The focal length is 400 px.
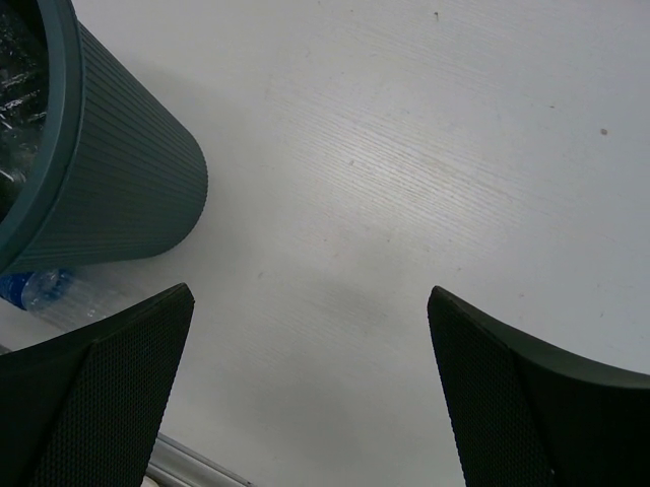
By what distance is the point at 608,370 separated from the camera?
0.076 m

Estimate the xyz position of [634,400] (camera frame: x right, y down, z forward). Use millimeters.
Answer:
(39, 19, 49)

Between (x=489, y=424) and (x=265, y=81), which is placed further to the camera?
(x=265, y=81)

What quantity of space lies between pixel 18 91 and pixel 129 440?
25.2 centimetres

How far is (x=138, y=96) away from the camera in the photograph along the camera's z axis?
28.1 centimetres

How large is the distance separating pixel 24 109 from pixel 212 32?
0.244 meters

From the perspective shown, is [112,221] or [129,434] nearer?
[129,434]

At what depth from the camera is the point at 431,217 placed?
40.4 cm

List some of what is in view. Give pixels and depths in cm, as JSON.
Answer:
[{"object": "blue-labelled bottle", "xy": [36, 287], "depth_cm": 39.5}]

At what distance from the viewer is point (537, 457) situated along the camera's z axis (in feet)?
0.237

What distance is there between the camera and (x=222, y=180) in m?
0.430

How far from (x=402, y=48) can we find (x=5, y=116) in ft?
1.147

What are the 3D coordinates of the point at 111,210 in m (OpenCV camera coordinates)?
(-0.143, -0.026, 0.264)

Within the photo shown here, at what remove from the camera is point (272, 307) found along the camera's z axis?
419mm

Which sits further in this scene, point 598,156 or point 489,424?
point 598,156

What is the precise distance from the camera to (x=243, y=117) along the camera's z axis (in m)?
0.429

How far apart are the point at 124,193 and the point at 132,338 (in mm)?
194

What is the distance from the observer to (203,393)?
1.397ft
